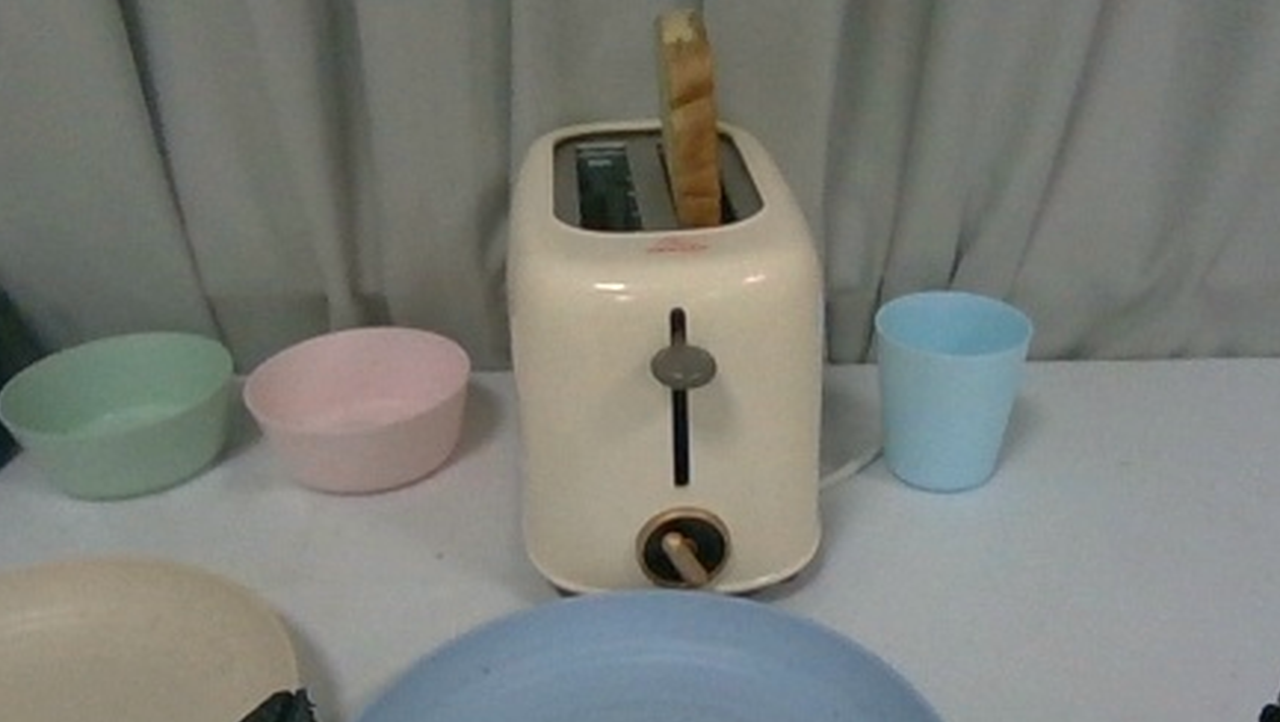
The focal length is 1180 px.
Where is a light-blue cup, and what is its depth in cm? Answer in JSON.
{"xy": [953, 374], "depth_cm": 57.4}
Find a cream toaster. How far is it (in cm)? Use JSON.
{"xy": [663, 338], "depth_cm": 45.7}
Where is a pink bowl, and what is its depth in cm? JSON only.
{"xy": [335, 377], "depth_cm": 68.2}
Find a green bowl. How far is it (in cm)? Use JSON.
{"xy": [125, 433], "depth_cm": 59.8}
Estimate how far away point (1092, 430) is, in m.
0.67
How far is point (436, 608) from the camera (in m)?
0.54
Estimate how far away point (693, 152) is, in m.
0.50
